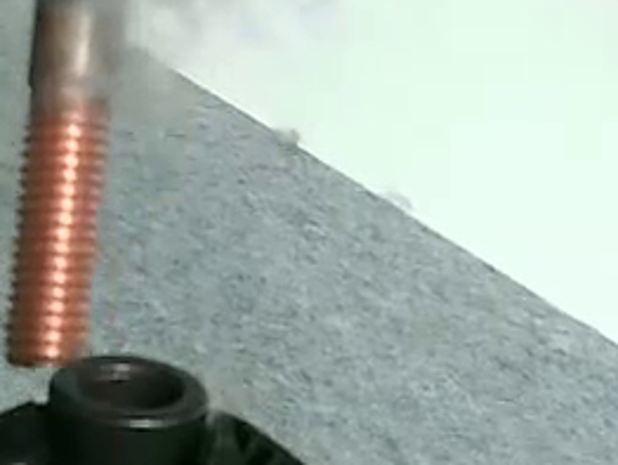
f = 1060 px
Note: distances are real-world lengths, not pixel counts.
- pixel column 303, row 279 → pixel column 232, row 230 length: 1.4 inches.
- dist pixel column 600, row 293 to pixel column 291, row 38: 7.2 inches.
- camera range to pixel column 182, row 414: 4.7 inches.
